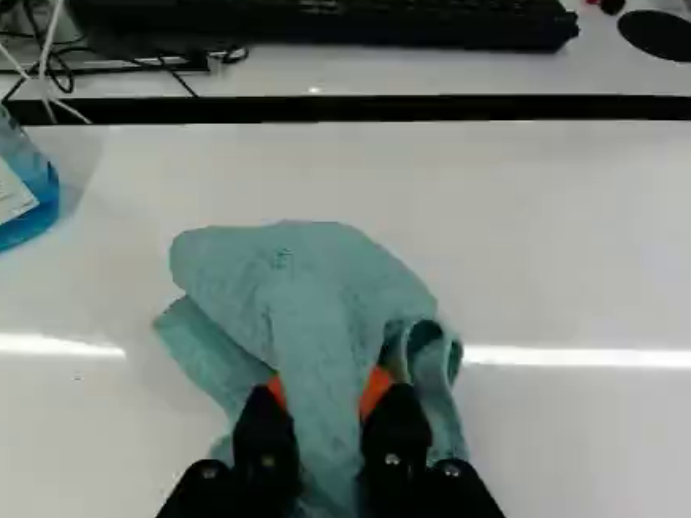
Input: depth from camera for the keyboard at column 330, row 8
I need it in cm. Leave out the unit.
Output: 35.9
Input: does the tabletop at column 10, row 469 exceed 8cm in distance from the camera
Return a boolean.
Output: True
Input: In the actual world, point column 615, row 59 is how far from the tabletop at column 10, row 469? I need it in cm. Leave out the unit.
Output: 56.0
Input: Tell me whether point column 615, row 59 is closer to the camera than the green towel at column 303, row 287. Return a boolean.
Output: False
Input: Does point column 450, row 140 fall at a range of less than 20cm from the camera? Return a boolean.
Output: False
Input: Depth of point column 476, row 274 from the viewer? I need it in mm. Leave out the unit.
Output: 253
